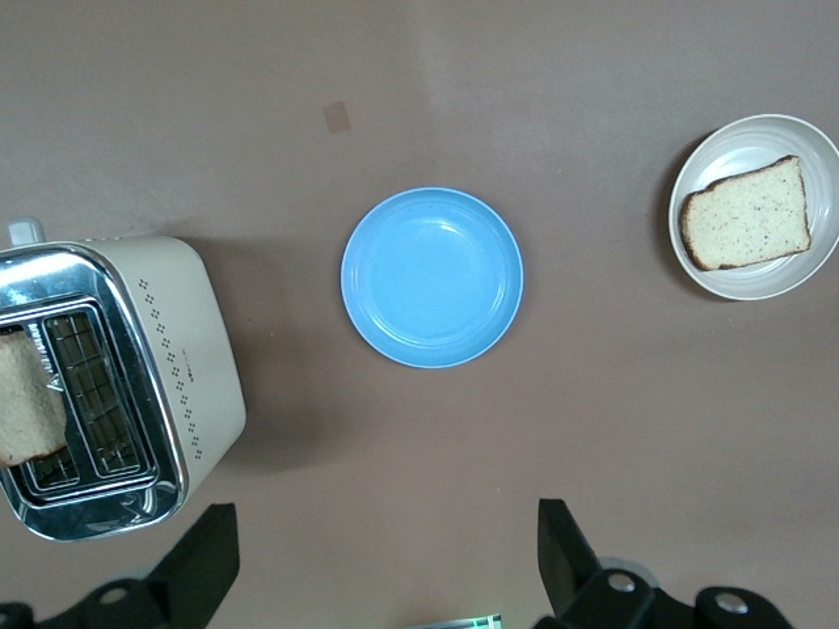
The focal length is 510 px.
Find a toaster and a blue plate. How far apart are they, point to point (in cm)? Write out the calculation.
Toaster: pixel (171, 368), depth: about 43.3 cm
Blue plate: pixel (433, 277), depth: about 57.1 cm
Difference in the image plane: about 24.4 cm
Depth difference = 57.1 - 43.3 = 13.8 cm
Total distance = sqrt(difference in the image plane^2 + depth difference^2) = sqrt(24.4^2 + 13.8^2) = 28.0 cm
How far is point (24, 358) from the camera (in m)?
0.400
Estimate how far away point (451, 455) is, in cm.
62.0
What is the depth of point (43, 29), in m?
0.517
